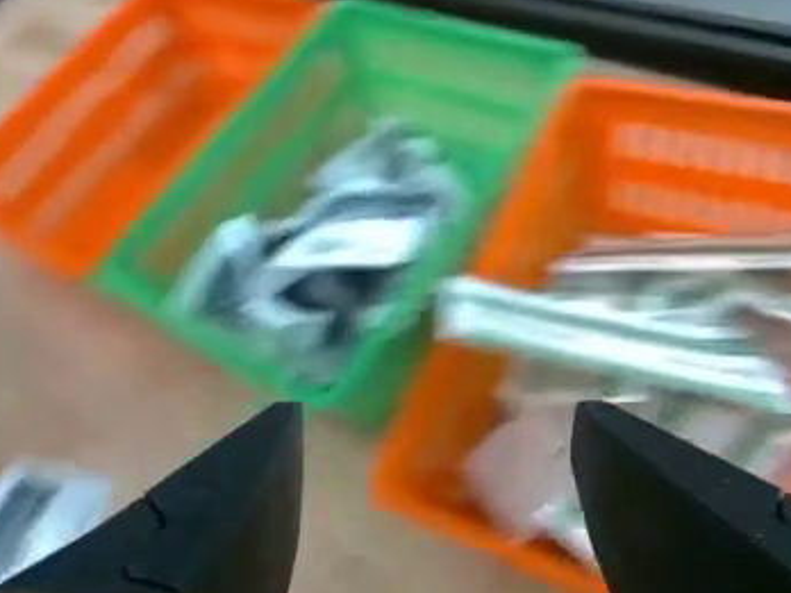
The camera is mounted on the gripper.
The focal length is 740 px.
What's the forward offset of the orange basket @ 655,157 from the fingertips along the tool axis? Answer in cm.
roughly 14.7 centimeters
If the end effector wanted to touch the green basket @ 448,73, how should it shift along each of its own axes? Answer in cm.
1.7 centimeters to the right / 3.8 centimeters up / 20.4 centimeters forward
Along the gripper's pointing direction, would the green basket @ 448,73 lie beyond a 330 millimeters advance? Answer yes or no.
no
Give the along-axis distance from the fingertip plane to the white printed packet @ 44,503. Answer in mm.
roughly 137 millimeters
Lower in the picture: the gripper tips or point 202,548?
point 202,548
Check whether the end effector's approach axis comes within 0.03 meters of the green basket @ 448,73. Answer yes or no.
no
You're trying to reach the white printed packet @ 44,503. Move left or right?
left
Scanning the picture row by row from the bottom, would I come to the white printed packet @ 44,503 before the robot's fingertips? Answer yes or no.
yes
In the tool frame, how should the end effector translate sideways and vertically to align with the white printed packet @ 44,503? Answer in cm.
13.7 centimeters to the left / 11.4 centimeters down
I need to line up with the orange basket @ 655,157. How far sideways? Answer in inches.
3.2 inches to the right
